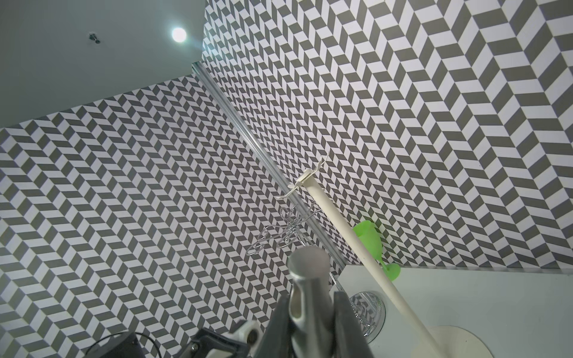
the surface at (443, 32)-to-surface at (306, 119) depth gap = 25.6 cm
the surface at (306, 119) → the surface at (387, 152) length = 22.5 cm
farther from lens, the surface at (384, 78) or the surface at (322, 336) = the surface at (384, 78)
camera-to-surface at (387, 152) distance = 44.6 cm
